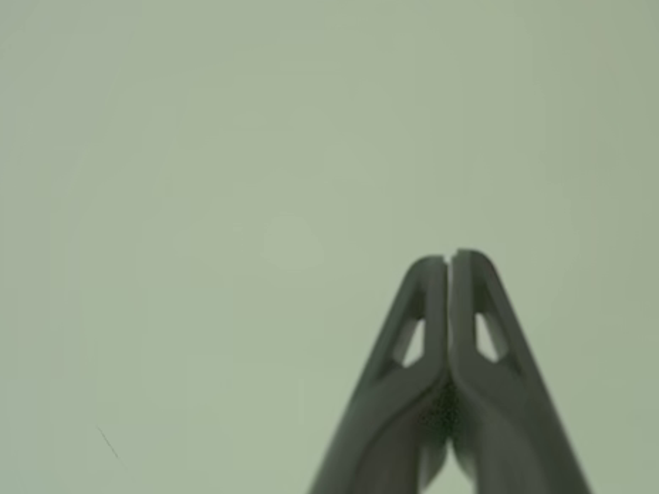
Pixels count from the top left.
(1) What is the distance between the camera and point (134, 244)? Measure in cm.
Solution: Roughly 58.6 cm
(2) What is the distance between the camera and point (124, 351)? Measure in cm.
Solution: Roughly 63.9 cm
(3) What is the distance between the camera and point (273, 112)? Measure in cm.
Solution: Roughly 53.5 cm
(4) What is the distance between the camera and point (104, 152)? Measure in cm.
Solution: Roughly 54.9 cm
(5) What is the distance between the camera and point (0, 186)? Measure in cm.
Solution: Roughly 55.8 cm
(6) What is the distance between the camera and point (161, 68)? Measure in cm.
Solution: Roughly 51.7 cm
